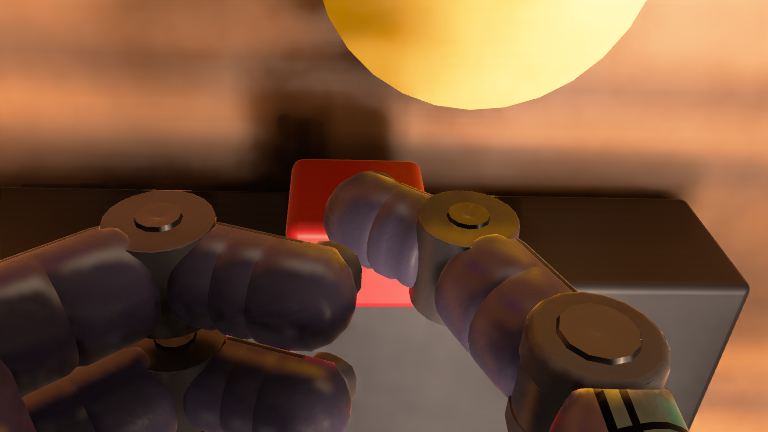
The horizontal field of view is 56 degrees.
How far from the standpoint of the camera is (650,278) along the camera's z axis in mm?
125

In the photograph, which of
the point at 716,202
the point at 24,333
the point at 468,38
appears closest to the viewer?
the point at 24,333

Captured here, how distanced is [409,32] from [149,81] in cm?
4.8

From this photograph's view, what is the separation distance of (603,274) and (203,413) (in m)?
0.08

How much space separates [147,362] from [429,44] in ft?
0.23

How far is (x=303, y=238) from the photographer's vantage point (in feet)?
0.34

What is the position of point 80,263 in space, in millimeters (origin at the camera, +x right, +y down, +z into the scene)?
(-26, 4, 62)

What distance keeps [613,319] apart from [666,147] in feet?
0.28

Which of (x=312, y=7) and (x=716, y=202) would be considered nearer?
(x=312, y=7)

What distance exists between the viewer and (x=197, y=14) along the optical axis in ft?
0.40

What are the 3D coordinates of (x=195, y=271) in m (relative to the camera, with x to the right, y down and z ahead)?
(-0.017, 0.005, 0.065)

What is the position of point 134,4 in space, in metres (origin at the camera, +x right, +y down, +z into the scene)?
(-0.042, -0.036, 0.121)

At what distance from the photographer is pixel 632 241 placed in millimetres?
134

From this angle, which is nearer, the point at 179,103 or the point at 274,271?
the point at 274,271

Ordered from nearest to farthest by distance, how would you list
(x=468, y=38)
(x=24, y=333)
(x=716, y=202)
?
(x=24, y=333), (x=468, y=38), (x=716, y=202)

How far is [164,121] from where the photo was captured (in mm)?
134

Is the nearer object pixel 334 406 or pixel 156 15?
pixel 334 406

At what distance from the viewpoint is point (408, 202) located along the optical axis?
86 mm

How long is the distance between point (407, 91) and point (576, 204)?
0.04 meters

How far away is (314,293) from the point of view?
0.207 ft

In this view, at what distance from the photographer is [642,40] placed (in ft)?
0.43

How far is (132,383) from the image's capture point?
7.1 centimetres

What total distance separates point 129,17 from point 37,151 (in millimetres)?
34
